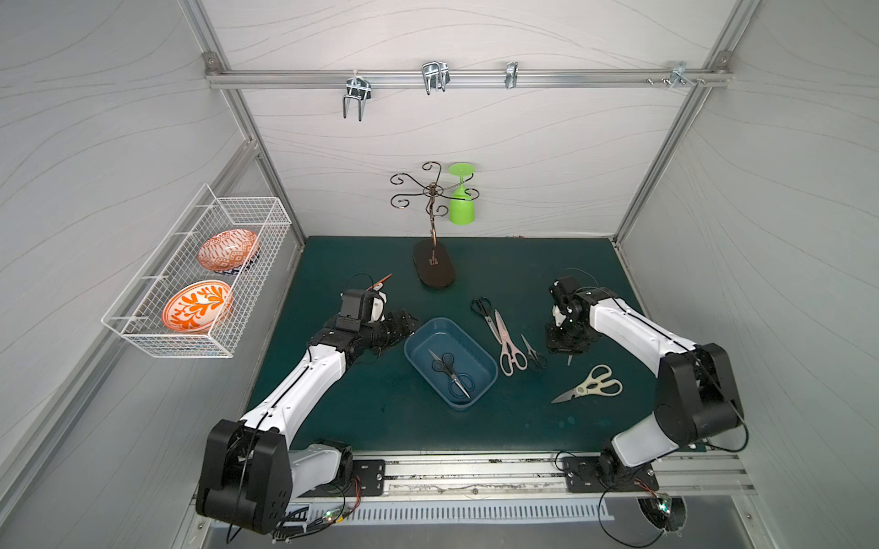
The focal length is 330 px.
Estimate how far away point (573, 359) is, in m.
0.936
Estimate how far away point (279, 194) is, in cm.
107.5
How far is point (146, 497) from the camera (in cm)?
62.1
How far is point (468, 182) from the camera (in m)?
0.923
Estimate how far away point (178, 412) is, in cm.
69.4
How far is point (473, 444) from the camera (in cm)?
80.0
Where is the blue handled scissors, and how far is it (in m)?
(461, 386), 0.871 m
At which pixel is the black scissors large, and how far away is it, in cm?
(454, 379), 88.3 cm
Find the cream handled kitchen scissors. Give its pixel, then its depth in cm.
(566, 396), 88.1 cm
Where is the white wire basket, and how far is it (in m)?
(199, 295), 0.649 m
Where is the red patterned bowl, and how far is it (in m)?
(226, 252), 0.739 m
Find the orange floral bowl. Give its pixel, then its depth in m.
(196, 306), 0.645 m
